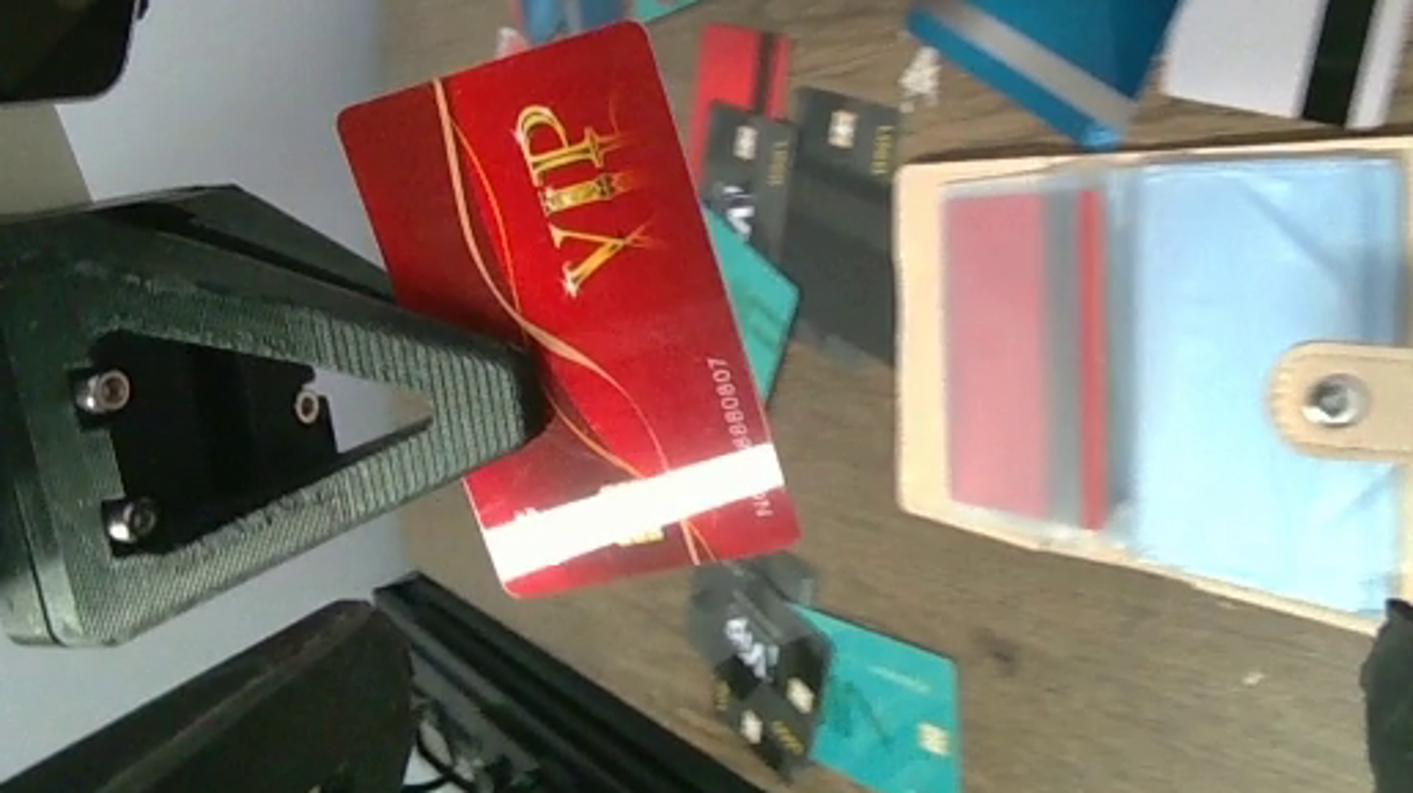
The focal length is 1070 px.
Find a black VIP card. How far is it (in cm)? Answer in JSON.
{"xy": [750, 149], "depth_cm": 38.5}
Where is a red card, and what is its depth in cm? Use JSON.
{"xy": [525, 182], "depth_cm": 16.3}
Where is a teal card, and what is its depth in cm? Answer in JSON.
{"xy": [890, 712], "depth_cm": 34.5}
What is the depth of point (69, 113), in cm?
63.0
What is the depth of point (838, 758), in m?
0.37
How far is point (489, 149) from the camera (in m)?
0.16
